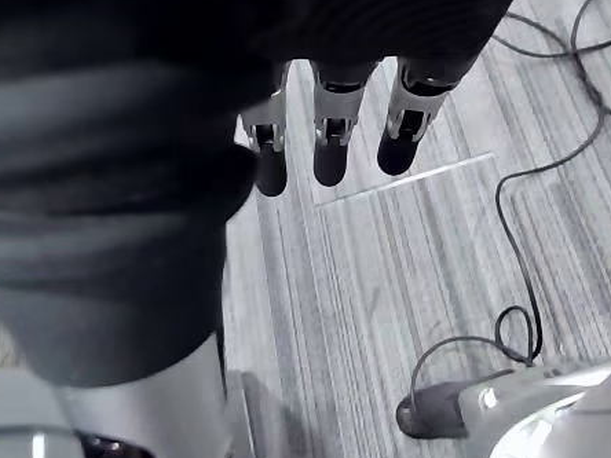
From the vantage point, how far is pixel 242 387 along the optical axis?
0.699m

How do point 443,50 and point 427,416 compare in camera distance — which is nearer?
point 443,50

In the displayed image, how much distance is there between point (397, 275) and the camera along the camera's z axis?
26.07 inches

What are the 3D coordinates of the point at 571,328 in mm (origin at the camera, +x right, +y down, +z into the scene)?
(363, 135, 556)

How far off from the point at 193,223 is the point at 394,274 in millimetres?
635

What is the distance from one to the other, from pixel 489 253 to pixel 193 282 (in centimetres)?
62.8

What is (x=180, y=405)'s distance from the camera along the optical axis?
0.087 m

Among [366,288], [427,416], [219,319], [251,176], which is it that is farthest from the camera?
[366,288]

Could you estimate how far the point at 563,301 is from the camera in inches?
22.31

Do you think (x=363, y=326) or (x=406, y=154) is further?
(x=363, y=326)

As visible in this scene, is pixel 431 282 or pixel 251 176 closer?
pixel 251 176

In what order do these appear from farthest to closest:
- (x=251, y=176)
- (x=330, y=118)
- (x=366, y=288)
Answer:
1. (x=366, y=288)
2. (x=330, y=118)
3. (x=251, y=176)

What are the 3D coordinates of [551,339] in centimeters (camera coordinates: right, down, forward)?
(33.7, 15.1, 56.1)

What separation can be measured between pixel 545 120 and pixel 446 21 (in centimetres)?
67.3

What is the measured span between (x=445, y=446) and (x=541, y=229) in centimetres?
33.8

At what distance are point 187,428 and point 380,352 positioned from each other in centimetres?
58.5

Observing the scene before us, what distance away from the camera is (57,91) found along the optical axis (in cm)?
4.1

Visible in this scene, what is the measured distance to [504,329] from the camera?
587 millimetres

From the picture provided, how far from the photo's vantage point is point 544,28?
2.167 feet

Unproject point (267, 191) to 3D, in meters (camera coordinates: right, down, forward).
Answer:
(-0.016, -0.016, 0.178)

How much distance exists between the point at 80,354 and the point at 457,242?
24.92 inches

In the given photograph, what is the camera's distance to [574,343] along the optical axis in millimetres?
550

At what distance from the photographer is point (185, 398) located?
0.087 metres
